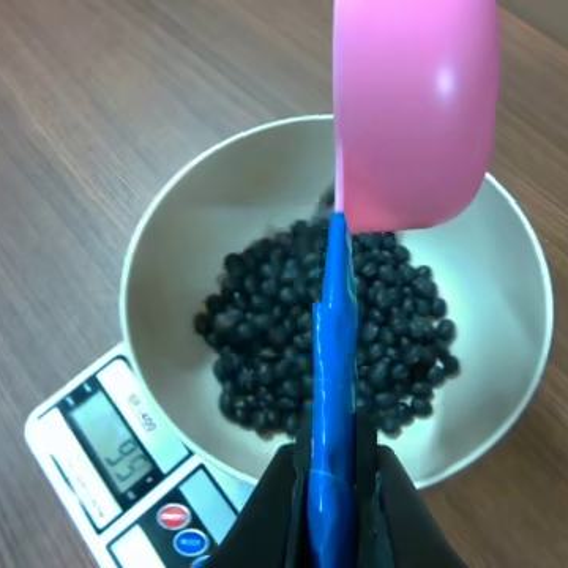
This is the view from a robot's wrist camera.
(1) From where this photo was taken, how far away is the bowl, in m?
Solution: approx. 0.252 m
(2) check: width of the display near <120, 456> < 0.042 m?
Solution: yes
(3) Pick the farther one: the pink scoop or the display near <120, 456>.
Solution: the display
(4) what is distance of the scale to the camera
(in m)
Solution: approx. 0.237 m
